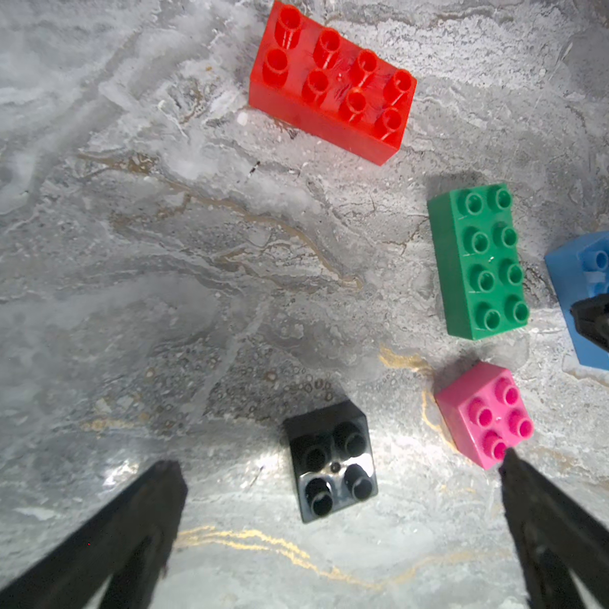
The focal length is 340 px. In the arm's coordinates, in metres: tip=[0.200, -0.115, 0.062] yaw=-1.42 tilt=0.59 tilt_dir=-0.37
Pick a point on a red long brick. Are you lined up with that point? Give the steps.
Red long brick: pixel (330, 78)
Spot straight below the gripper: (316, 438)
Gap right in the picture ≈ 0.008 m
Gap up in the picture ≈ 0.130 m
Picture right, in the arm's axes = (cos(yaw), sin(yaw)) = (cos(-1.42), sin(-1.42)) = (0.150, -0.989)
Picture up, in the arm's axes = (-sin(yaw), cos(yaw)) = (0.989, 0.150)
Move = gap right · picture right + gap up · picture up = 0.008 · (0.150, -0.989) + 0.130 · (0.989, 0.150) = (0.130, 0.012) m
Target = tip + move = (0.200, -0.115) + (0.130, 0.012) = (0.330, -0.103) m
Length of the move = √(0.130² + 0.012²) = 0.131 m
Lined up (within 0.02 m)? 0.131 ≥ 0.02, so no
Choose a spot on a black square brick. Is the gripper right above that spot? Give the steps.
Black square brick: pixel (330, 459)
Spot straight below the gripper: (316, 438)
Gap right in the picture ≈ 0.006 m
Gap up in the picture ≈ -0.008 m
Picture right, in the arm's axes = (cos(yaw), sin(yaw)) = (cos(-1.42), sin(-1.42)) = (0.150, -0.989)
Picture up, in the arm's axes = (-sin(yaw), cos(yaw)) = (0.989, 0.150)
Move = gap right · picture right + gap up · picture up = 0.006 · (0.150, -0.989) + (-0.008) · (0.989, 0.150) = (-0.007, -0.007) m
Target = tip + move = (0.200, -0.115) + (-0.007, -0.007) = (0.193, -0.122) m
Length of the move = √((-0.007)² + (-0.007)²) = 0.010 m
Lined up (within 0.02 m)? 0.010 < 0.02, so yes
